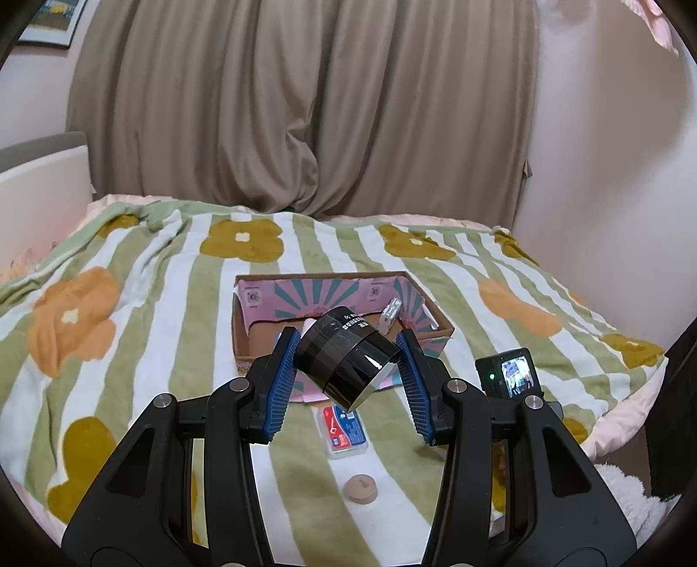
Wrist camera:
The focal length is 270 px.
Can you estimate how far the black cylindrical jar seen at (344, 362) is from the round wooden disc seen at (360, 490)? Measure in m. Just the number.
0.250
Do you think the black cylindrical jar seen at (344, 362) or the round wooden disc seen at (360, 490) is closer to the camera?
black cylindrical jar
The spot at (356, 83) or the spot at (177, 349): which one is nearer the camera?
spot at (177, 349)
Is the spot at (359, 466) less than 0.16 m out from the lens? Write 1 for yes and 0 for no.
0
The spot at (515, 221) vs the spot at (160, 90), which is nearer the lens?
spot at (160, 90)
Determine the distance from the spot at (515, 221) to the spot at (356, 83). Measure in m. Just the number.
1.045
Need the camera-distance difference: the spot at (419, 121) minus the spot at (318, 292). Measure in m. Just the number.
0.567
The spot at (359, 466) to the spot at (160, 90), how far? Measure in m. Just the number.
1.254
